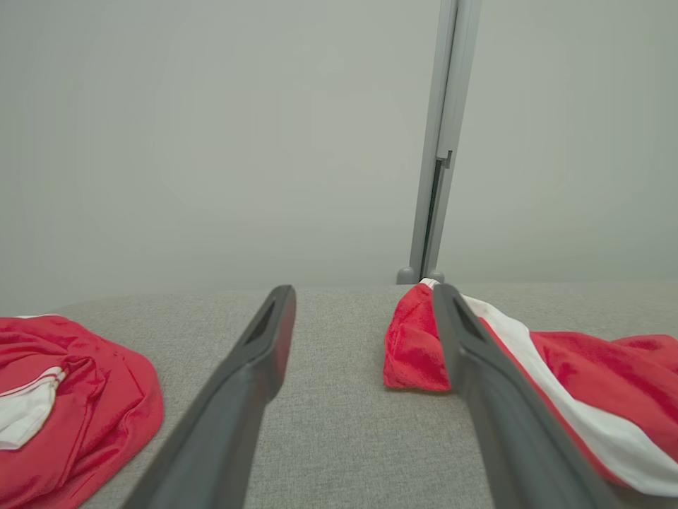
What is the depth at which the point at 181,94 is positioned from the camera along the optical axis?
63.3 centimetres

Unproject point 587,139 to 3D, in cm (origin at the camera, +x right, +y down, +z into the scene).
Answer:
(50.9, -23.7, 66.8)

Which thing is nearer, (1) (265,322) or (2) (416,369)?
(1) (265,322)

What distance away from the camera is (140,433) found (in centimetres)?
23.8

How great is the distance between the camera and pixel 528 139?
0.668 meters

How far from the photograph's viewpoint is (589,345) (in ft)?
0.798

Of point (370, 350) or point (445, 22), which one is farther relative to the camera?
point (445, 22)

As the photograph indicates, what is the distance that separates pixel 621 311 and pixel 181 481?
0.509 m

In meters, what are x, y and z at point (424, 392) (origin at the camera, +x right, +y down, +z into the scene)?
(0.070, 0.113, 0.273)

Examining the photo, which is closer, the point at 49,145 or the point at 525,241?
the point at 49,145

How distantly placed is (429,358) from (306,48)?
0.566 metres

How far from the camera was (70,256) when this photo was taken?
2.443ft

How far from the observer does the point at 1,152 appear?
653mm

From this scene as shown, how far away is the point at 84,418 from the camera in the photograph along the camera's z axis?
0.771 feet

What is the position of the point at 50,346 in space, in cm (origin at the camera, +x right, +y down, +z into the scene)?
(-24.0, 7.6, 30.0)

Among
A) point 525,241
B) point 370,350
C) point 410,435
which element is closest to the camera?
point 410,435

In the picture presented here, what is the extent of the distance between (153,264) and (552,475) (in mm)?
829

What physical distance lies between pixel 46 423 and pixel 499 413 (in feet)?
0.920

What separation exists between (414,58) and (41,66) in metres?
0.627

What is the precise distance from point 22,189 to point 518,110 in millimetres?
947

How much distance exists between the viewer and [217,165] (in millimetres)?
685

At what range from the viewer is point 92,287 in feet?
2.545

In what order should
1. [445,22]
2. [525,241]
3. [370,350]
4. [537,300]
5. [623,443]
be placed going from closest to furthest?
1. [623,443]
2. [370,350]
3. [537,300]
4. [445,22]
5. [525,241]
